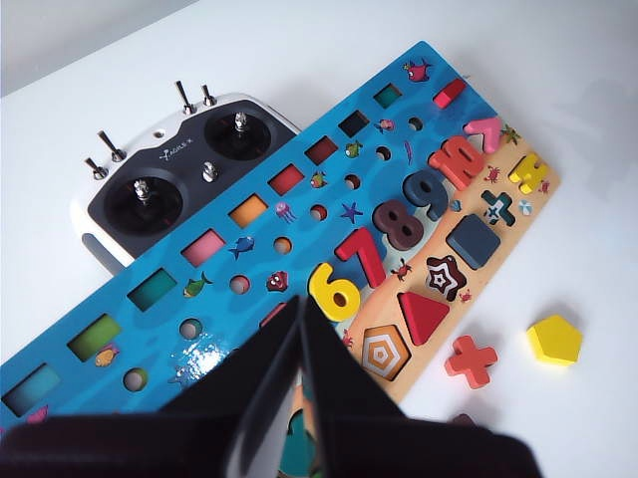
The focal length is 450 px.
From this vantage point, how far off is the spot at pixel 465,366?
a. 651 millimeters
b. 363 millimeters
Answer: b
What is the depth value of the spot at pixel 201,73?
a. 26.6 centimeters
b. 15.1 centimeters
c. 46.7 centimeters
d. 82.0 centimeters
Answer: c
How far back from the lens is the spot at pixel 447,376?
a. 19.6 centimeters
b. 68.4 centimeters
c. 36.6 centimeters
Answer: c
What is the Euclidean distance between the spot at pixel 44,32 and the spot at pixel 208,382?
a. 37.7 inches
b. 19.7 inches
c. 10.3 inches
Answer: b
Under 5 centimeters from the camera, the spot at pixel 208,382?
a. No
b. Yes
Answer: a
